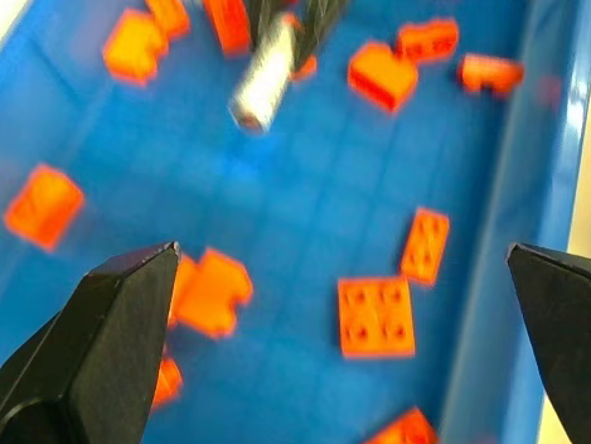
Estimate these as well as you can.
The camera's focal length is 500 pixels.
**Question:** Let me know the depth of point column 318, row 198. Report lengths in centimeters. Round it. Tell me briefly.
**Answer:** Roughly 24 cm from the viewpoint.

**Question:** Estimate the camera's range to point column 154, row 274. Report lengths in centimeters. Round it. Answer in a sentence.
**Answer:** I'd estimate 9 cm.

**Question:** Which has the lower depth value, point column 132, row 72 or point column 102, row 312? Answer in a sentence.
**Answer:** Point column 102, row 312 sits closer.

